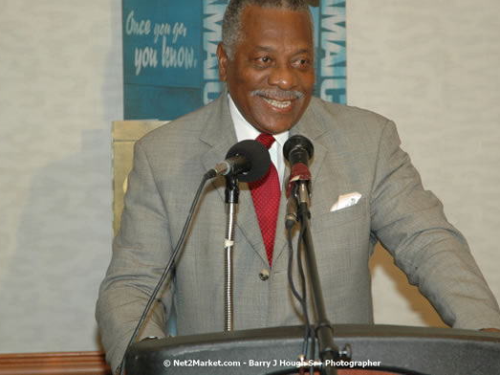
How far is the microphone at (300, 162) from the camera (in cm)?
253.6
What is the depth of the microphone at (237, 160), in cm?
254.9
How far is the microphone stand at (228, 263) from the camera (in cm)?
256.5
